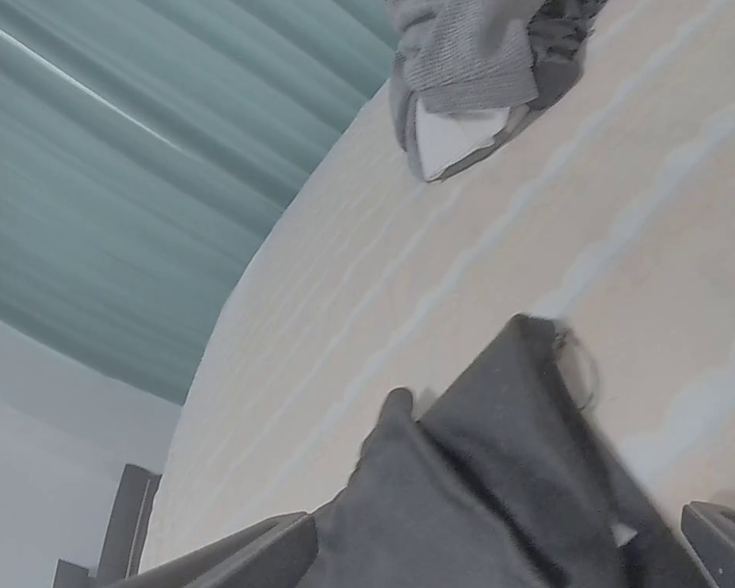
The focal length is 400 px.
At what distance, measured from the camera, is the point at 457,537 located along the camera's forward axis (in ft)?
0.399

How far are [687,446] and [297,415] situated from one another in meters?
0.315

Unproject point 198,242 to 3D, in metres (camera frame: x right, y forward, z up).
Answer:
(-0.776, 1.855, 0.233)

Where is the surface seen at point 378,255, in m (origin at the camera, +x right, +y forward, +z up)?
(0.009, 0.364, 0.034)

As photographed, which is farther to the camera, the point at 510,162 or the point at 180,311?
the point at 180,311

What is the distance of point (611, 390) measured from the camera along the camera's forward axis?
11.5 cm

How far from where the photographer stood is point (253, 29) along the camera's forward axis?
1.321 m

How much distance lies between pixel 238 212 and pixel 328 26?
835mm

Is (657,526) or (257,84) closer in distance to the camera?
(657,526)

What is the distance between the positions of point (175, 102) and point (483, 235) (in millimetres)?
1652

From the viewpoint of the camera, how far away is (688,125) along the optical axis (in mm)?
130

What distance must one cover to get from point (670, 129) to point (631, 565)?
17.4 cm

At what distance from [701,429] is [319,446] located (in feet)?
0.826

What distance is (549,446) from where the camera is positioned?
0.353 ft

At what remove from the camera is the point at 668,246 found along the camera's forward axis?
4.60 inches

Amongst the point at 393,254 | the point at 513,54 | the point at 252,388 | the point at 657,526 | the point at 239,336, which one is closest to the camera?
the point at 657,526

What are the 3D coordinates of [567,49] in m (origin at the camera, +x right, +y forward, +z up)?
(0.129, 0.233, 0.175)

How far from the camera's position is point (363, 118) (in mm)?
1038

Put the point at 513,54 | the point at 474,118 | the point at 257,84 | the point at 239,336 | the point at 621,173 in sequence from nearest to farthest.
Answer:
1. the point at 621,173
2. the point at 513,54
3. the point at 474,118
4. the point at 239,336
5. the point at 257,84

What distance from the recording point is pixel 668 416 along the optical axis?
9.2cm

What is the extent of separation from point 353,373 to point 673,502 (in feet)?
0.756

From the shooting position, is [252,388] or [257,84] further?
[257,84]

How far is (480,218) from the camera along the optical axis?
24.1 cm
